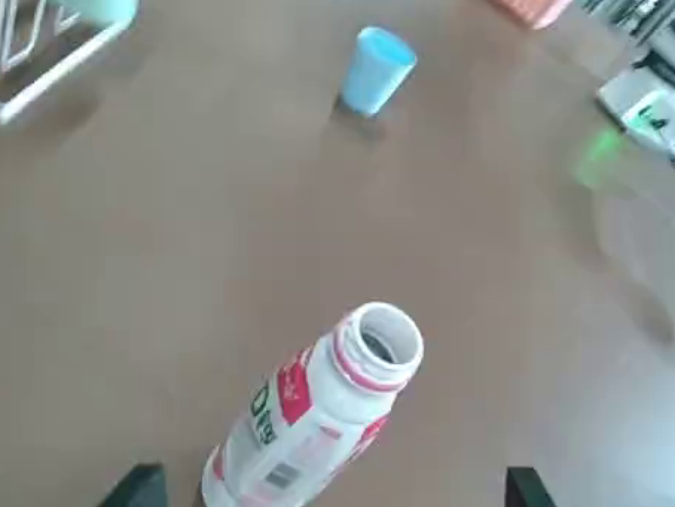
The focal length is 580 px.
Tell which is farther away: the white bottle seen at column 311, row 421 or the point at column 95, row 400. The point at column 95, row 400 lies farther out.
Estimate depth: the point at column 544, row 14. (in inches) 52.4in or so.
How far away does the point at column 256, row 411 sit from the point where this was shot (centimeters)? That's 30.3cm.
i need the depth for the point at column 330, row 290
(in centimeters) Its depth is about 53.5cm.
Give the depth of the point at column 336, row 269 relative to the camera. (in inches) That's 21.9in.
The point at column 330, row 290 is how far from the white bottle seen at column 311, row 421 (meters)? Approximately 0.274m.
